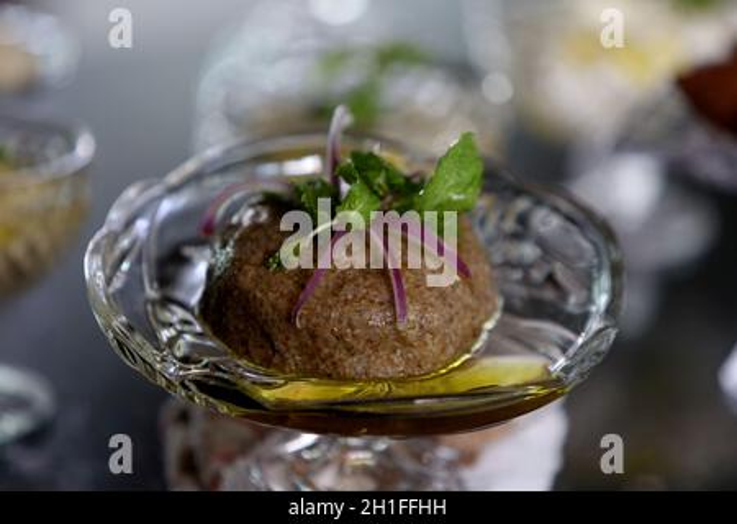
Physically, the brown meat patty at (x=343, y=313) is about 0.066 meters in length.
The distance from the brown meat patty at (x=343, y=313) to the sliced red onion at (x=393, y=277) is 0.015 meters.
